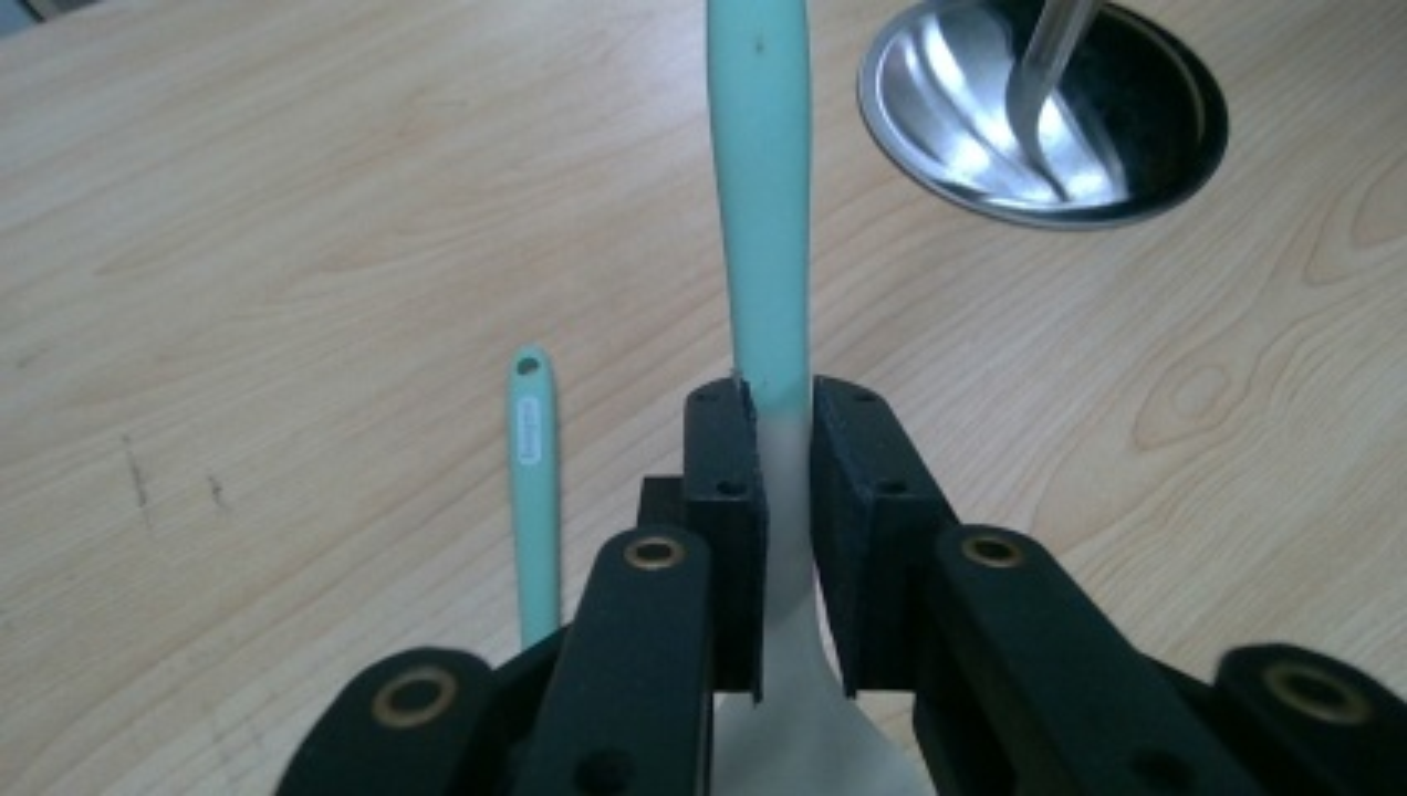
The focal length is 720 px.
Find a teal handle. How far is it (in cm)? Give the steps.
Pixel: (758, 58)
Edge pixels: (721, 207), (808, 207)
Span in pixels = 808 - 721 = 87 px
Actual span ~ 1.2 cm
Depth = focal length * actual span / span in pixels = 720 * 1.2 / 87 = 9.9 cm
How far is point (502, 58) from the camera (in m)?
0.327
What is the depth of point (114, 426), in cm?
24.3
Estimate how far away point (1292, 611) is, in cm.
19.8
